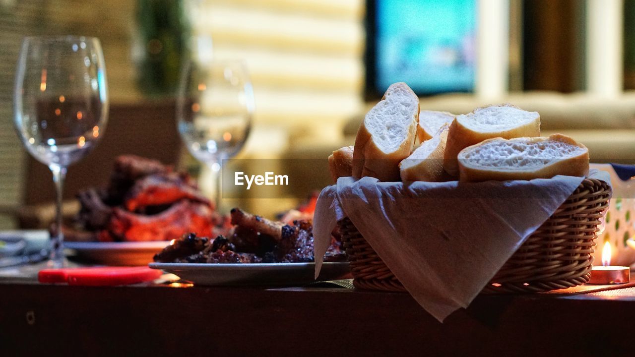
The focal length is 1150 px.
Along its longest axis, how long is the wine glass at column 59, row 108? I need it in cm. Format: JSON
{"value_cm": 24.4}
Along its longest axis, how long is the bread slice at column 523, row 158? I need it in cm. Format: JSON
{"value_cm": 10.1}
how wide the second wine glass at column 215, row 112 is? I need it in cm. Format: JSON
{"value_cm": 9.3}
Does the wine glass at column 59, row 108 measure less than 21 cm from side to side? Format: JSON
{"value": true}
